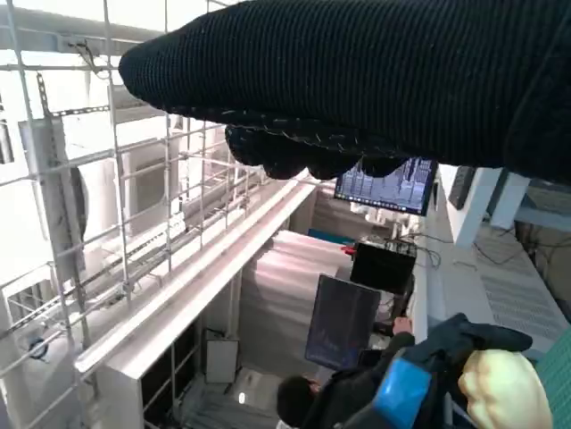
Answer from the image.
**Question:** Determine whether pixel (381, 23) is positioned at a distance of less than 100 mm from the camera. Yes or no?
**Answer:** Yes

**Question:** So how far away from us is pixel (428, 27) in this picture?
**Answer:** 61 mm

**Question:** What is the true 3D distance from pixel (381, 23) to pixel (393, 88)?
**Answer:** 12 mm

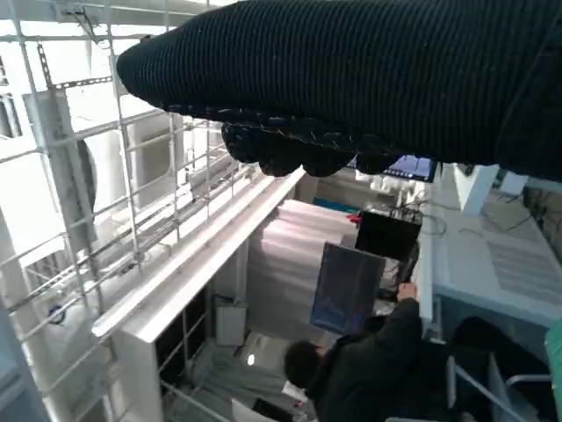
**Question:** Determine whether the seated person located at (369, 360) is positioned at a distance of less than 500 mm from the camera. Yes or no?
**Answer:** No

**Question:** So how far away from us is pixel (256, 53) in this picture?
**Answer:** 67 mm

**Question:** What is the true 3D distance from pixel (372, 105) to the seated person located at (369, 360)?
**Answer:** 1165 mm

